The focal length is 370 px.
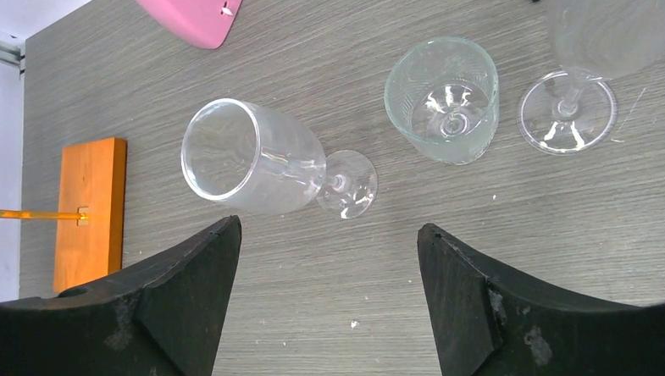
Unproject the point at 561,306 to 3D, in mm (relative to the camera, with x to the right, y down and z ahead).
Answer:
(41, 21, 64)

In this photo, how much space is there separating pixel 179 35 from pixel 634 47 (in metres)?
0.446

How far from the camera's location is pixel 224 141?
0.226 m

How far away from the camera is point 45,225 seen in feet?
1.898

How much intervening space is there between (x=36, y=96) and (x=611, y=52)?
2.624ft

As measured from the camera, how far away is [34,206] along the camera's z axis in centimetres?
59.8

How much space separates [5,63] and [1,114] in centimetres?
10.4

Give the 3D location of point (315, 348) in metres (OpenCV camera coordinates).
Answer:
(-0.017, 0.158, 0.360)

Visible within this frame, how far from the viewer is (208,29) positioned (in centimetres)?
43.1

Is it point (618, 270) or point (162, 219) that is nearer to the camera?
point (618, 270)

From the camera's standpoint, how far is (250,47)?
43.6cm

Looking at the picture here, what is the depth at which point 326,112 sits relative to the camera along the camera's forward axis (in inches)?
15.05

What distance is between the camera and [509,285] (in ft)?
0.271

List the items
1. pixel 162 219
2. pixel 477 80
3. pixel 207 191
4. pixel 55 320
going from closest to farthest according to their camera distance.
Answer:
1. pixel 55 320
2. pixel 207 191
3. pixel 477 80
4. pixel 162 219

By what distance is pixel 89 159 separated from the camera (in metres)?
0.513

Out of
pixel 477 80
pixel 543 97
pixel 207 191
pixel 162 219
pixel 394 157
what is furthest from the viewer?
pixel 162 219

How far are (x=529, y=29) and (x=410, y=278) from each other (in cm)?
23.8

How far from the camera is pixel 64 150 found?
1.774 feet

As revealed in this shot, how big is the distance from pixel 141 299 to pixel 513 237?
29.0cm

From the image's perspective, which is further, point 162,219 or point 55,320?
point 162,219

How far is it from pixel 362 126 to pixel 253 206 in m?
0.179

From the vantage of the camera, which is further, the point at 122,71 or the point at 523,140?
the point at 122,71

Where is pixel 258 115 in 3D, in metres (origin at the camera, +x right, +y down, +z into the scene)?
(-0.040, -0.040, 0.200)
